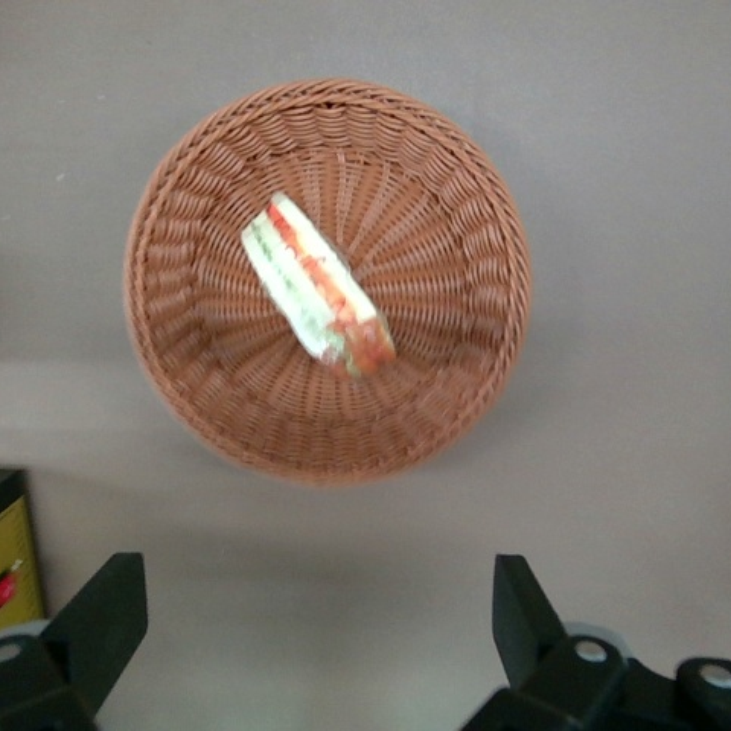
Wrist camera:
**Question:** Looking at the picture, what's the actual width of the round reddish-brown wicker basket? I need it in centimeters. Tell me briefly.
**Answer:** The breadth of the round reddish-brown wicker basket is about 29.1 cm.

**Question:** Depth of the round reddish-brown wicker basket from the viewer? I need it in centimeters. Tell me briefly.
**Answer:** The z-distance from the camera to the round reddish-brown wicker basket is 46.4 cm.

